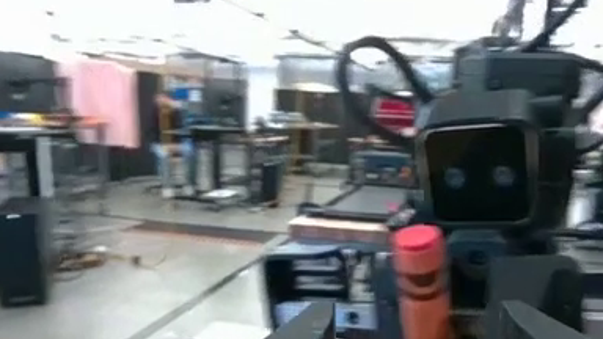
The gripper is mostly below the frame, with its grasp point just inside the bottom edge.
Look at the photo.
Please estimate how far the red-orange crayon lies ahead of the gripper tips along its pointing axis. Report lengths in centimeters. roughly 1.7 cm
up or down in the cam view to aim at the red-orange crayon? up
